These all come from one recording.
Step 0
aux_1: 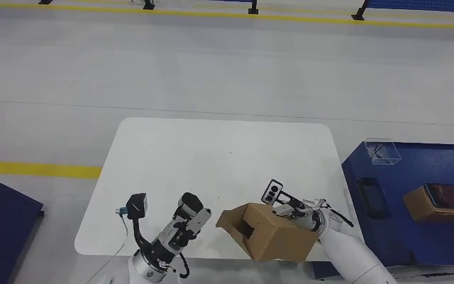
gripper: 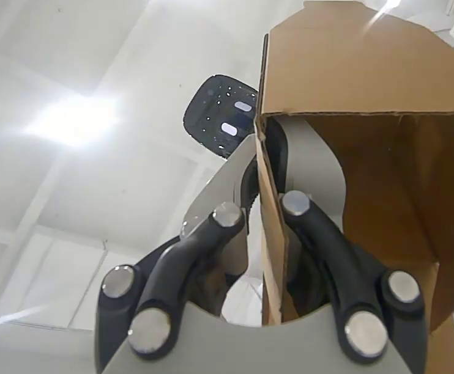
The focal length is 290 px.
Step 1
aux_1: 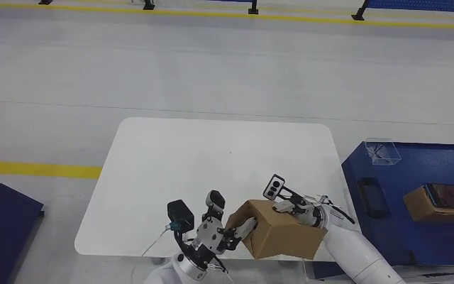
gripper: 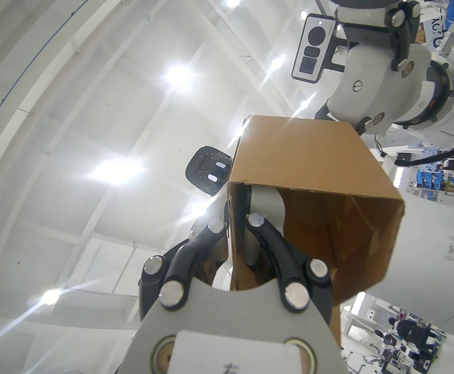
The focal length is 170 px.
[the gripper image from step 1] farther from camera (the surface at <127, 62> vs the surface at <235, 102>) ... The surface at <235, 102>.
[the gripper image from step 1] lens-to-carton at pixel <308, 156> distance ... 0.3 feet.
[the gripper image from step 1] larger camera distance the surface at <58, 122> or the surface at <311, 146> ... The surface at <58, 122>.
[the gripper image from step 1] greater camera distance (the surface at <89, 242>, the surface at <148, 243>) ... The surface at <148, 243>.
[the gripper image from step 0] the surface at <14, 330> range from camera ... 16.9 feet.
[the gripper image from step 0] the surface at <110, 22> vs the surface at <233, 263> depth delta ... 11.5 feet.
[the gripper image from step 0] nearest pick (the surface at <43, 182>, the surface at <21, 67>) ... The surface at <21, 67>.
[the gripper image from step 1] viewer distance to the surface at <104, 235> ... 13.6 feet.
